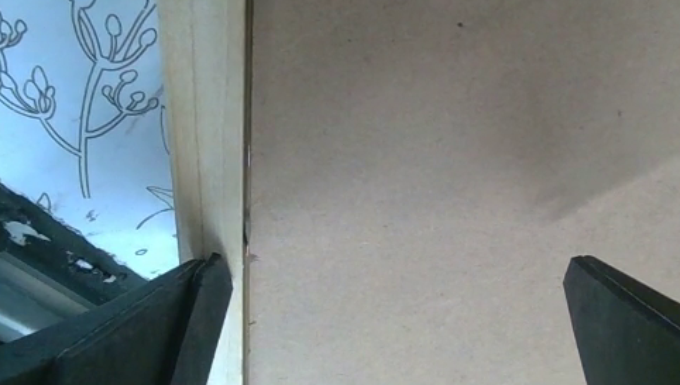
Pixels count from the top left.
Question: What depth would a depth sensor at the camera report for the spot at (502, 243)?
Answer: 160 mm

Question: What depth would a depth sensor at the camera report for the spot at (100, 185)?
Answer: 152 mm

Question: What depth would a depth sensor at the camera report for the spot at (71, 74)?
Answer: 132 mm

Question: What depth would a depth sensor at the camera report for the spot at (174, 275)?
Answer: 128 mm

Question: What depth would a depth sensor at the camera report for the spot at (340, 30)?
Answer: 118 mm

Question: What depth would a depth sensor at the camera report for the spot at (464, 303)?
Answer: 177 mm

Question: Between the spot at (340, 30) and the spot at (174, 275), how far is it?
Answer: 60 mm

